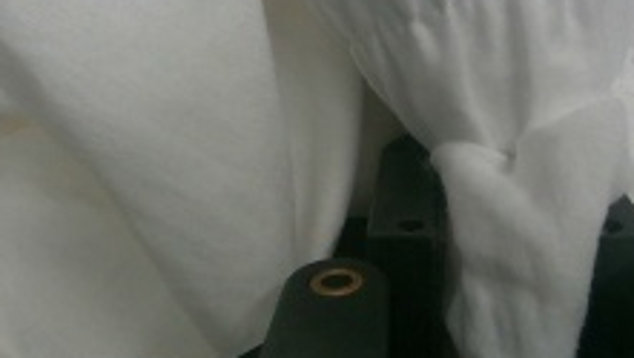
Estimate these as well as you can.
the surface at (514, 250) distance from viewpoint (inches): 3.0
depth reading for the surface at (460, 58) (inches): 3.3
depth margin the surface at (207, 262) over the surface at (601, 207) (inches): 1.1
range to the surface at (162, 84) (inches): 4.0
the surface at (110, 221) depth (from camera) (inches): 5.1
